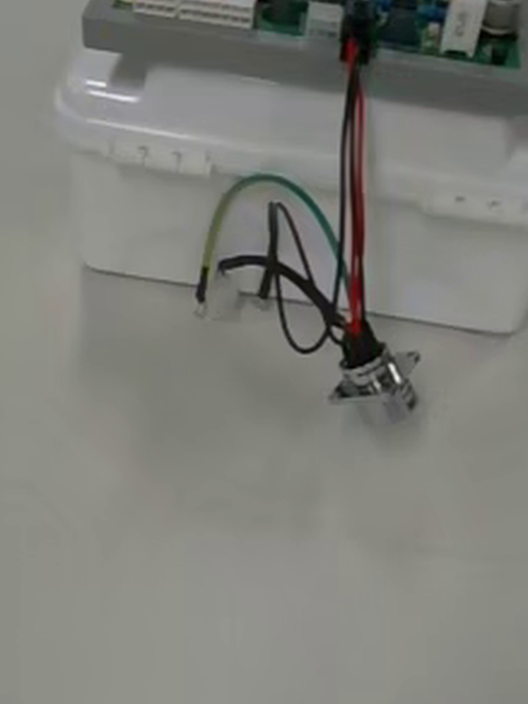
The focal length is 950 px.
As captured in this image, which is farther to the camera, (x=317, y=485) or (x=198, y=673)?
(x=317, y=485)

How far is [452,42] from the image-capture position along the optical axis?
1.304 feet

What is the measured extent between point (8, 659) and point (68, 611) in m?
0.03

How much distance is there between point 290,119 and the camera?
417 mm

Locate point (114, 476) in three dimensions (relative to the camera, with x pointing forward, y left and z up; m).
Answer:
(0.417, 0.065, -0.055)

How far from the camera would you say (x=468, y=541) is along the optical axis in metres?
0.41

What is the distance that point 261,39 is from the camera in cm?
39.4

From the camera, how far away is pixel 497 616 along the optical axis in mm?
385

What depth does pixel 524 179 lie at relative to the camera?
418 mm

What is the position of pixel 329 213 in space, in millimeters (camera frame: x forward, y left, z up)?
(445, -31, 65)

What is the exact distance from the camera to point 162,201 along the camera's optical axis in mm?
457

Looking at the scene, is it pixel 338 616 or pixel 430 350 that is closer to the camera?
pixel 338 616

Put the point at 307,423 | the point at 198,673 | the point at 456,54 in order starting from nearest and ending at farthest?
the point at 198,673 < the point at 456,54 < the point at 307,423

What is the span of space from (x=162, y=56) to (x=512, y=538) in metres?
0.26

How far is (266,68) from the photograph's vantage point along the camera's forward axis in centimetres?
39.5

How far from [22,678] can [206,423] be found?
142 millimetres

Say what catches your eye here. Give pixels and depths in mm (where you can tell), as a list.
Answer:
- plug (362, 44): 389 mm
- socket (374, 384): 427 mm
- wires (358, 232)
